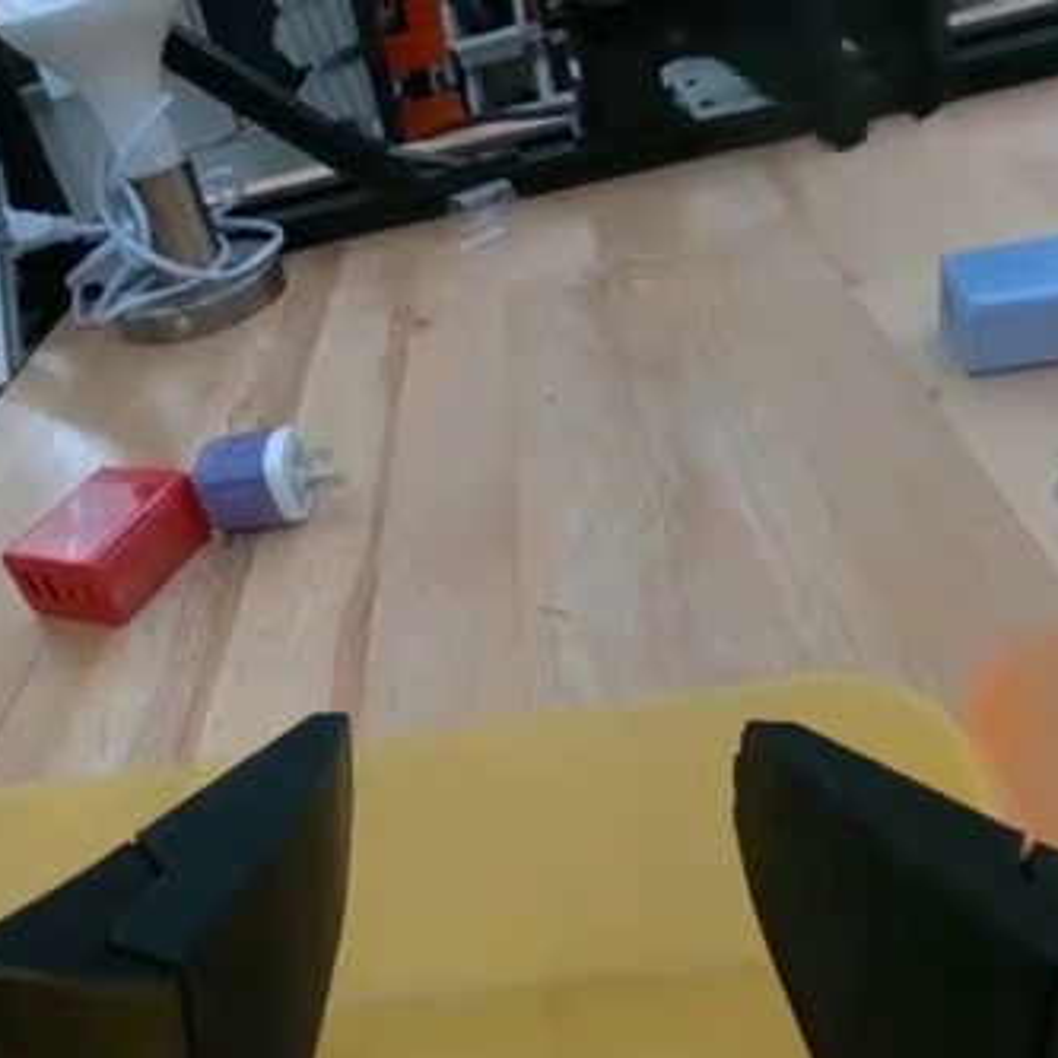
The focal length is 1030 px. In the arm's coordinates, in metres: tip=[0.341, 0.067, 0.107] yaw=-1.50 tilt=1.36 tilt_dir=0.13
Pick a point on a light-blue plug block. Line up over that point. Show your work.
Light-blue plug block: at (1053, 300)
Going straight down, the gripper lands: below the picture
Error right in the picture ≈ 0.169 m
Error up in the picture ≈ 0.239 m
Picture right, in the arm's axes = (cos(yaw), sin(yaw)) = (cos(-1.50), sin(-1.50)) = (0.071, -0.997)
Picture up, in the arm's axes = (-sin(yaw), cos(yaw)) = (0.997, 0.071)
Move = error right × picture right + error up × picture up = 0.169 × (0.071, -0.997) + 0.239 × (0.997, 0.071) = (0.250, -0.152) m
Goal = tip + move = (0.341, 0.067) + (0.250, -0.152) = (0.591, -0.085) m
Length of the move = √(0.250² + (-0.152)²) = 0.293 m
Lined up already (within 0.02 m)? 0.293 ≥ 0.02, so no
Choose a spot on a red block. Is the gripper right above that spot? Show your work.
Red block: at (122, 535)
Going straight down, the gripper lands: below the picture
Error right in the picture ≈ -0.138 m
Error up in the picture ≈ 0.211 m
Picture right, in the arm's axes = (cos(yaw), sin(yaw)) = (cos(-1.50), sin(-1.50)) = (0.071, -0.997)
Picture up, in the arm's axes = (-sin(yaw), cos(yaw)) = (0.997, 0.071)
Move = error right × picture right + error up × picture up = -0.138 × (0.071, -0.997) + 0.211 × (0.997, 0.071) = (0.201, 0.153) m
Goal = tip + move = (0.341, 0.067) + (0.201, 0.153) = (0.542, 0.220) m
Length of the move = √(0.201² + 0.153²) = 0.253 m
Lined up (within 0.02 m)? 0.253 ≥ 0.02, so no
